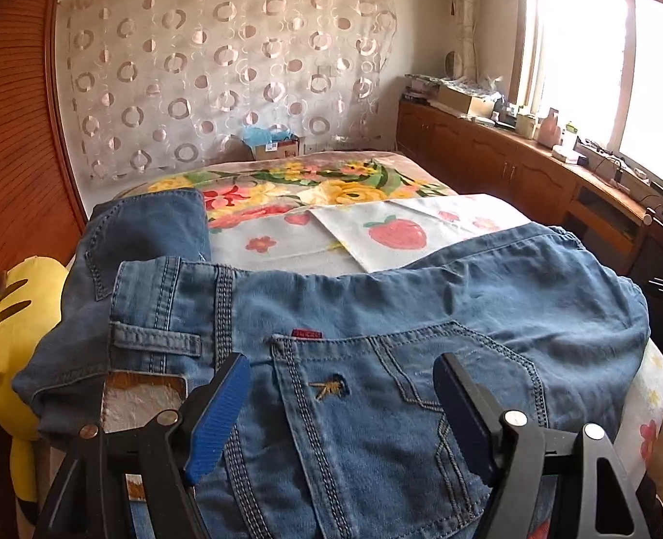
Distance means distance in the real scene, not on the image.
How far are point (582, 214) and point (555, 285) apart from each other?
4.011 ft

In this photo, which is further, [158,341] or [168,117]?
[168,117]

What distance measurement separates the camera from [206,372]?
0.520ft

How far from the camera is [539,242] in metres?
0.339

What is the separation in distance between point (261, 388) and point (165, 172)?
211.2 centimetres

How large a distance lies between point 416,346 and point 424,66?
255.5 cm

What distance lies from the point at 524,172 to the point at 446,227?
1325 mm

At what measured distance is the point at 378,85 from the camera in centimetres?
195.9

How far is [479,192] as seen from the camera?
1.636 m

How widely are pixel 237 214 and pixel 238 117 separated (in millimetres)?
1230

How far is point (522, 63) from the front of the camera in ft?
4.488

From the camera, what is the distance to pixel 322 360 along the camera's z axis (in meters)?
0.188

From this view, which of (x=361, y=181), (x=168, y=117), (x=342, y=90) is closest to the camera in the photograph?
(x=361, y=181)

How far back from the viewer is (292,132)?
199.7 cm

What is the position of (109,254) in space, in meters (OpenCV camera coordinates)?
(-0.220, -0.018, 0.237)

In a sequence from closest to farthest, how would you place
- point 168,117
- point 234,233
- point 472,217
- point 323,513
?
point 323,513, point 234,233, point 472,217, point 168,117

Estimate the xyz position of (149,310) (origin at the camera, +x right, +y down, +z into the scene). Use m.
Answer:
(-0.107, 0.023, 0.152)

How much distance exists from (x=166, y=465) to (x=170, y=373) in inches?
4.13

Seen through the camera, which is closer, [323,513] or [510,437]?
[510,437]

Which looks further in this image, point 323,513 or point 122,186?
point 122,186

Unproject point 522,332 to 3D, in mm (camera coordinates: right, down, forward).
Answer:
(159, 51, 210)

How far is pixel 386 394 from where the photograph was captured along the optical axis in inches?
6.73

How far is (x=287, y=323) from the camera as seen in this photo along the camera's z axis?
0.201 m
